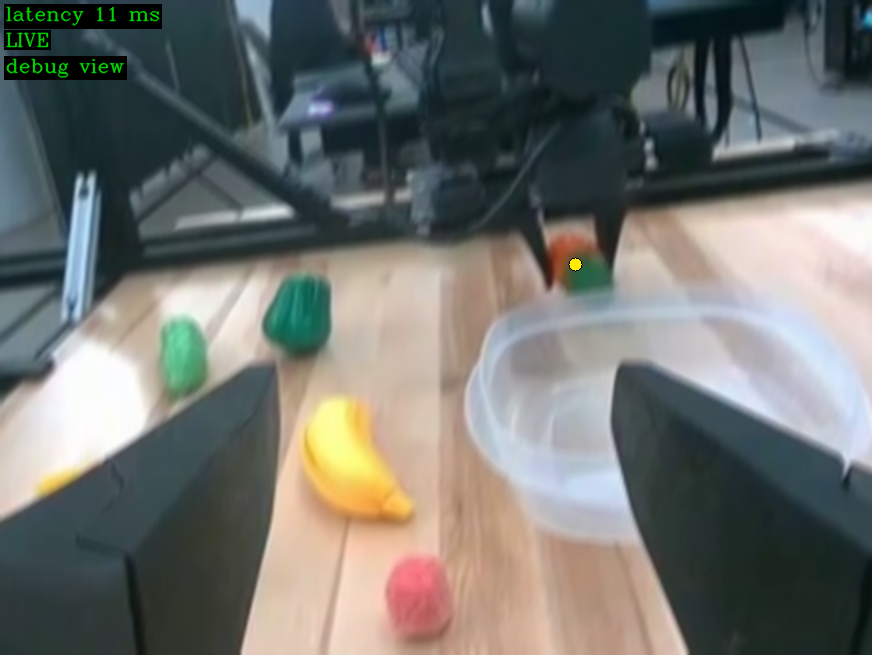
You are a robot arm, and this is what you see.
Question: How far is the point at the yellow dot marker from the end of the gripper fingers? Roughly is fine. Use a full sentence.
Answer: Right now, the point at the yellow dot marker is 45 cm from the gripper tips.

